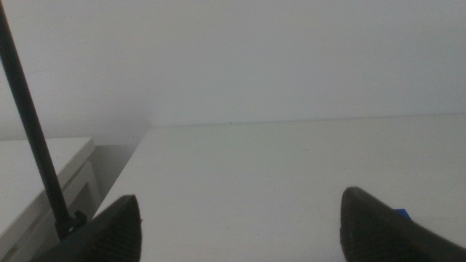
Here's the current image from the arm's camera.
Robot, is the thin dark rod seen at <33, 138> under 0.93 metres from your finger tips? yes
